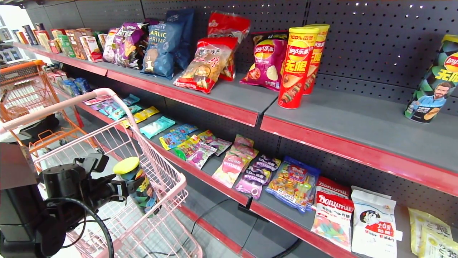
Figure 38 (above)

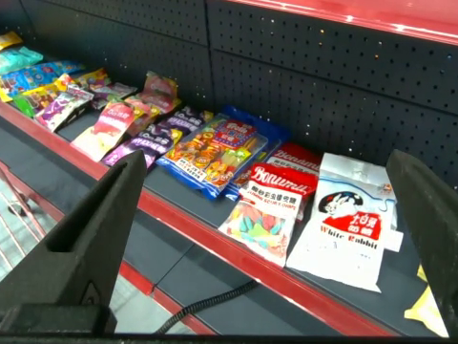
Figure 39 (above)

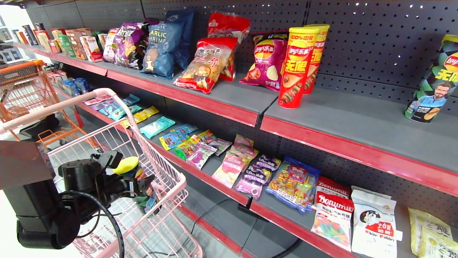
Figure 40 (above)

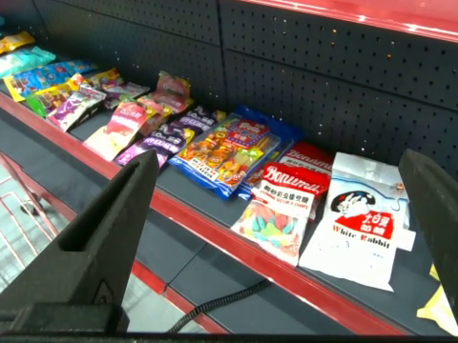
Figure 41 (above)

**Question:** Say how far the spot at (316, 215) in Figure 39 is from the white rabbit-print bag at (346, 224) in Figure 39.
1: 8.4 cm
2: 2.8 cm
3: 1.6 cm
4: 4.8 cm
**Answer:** 4: 4.8 cm

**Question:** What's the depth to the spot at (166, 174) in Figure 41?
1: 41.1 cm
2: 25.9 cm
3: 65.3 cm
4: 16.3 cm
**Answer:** 3: 65.3 cm

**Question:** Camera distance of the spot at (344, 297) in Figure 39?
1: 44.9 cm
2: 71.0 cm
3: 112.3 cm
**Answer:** 1: 44.9 cm

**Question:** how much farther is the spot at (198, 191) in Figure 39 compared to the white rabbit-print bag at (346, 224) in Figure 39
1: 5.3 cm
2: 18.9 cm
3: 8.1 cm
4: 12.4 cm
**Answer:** 4: 12.4 cm

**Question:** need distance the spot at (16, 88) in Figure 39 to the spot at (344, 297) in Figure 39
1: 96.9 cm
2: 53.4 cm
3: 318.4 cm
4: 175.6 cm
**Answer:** 1: 96.9 cm

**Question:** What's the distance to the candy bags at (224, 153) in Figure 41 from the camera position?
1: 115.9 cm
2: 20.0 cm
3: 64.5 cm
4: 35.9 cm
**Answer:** 3: 64.5 cm

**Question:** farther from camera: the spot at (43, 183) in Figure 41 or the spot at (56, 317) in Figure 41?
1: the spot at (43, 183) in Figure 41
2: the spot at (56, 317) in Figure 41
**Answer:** 1: the spot at (43, 183) in Figure 41

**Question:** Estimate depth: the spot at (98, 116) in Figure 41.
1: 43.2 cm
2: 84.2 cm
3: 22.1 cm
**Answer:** 2: 84.2 cm

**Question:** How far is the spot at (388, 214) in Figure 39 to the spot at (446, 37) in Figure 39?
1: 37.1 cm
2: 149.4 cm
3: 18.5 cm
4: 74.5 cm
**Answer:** 1: 37.1 cm

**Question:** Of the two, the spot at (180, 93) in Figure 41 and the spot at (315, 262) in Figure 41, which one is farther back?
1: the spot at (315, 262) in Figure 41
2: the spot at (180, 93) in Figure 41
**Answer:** 2: the spot at (180, 93) in Figure 41

